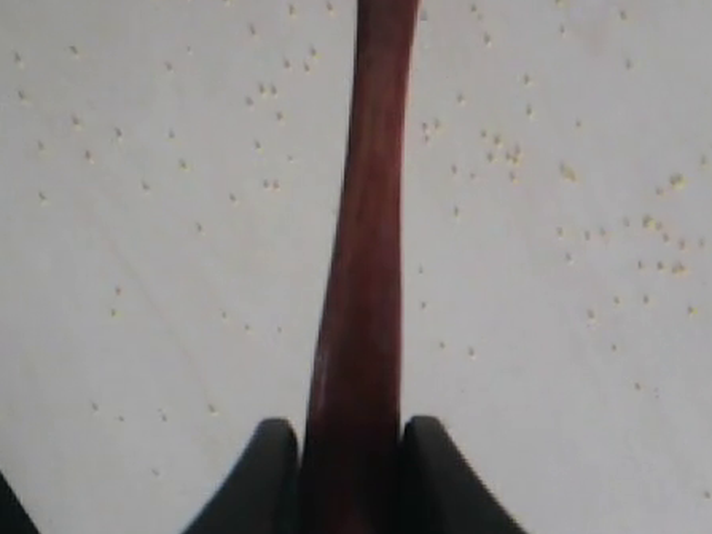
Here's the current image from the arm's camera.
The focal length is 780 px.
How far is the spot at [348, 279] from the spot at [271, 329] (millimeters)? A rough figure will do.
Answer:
160 mm
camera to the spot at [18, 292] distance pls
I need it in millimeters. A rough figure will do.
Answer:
270 mm
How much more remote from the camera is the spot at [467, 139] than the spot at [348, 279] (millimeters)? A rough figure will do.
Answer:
131 mm
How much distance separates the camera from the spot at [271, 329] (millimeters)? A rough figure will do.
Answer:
266 mm
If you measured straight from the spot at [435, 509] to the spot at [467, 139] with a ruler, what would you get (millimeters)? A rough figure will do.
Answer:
168 mm
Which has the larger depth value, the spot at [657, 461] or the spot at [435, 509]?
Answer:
the spot at [657, 461]
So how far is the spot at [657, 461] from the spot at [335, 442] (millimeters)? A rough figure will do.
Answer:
197 mm
